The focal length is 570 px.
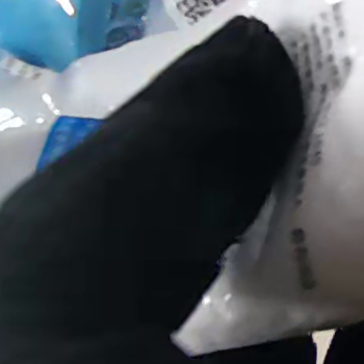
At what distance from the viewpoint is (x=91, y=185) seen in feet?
0.240

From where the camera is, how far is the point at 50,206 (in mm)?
73

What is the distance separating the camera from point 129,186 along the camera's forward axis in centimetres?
7.3

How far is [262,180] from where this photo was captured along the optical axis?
8.7cm

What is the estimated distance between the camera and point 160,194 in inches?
2.92

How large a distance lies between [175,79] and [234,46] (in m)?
0.011

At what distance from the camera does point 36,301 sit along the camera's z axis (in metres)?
0.068

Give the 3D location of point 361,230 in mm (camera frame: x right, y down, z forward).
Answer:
(27, 8, 84)

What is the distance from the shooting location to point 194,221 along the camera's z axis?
7.6 centimetres

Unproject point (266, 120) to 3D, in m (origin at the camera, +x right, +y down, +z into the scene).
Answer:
(0.013, -0.009, 0.085)

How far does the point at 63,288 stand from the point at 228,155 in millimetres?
26

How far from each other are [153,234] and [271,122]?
0.087 feet

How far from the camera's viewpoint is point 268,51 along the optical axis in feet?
0.290

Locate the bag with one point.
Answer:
[346, 105]
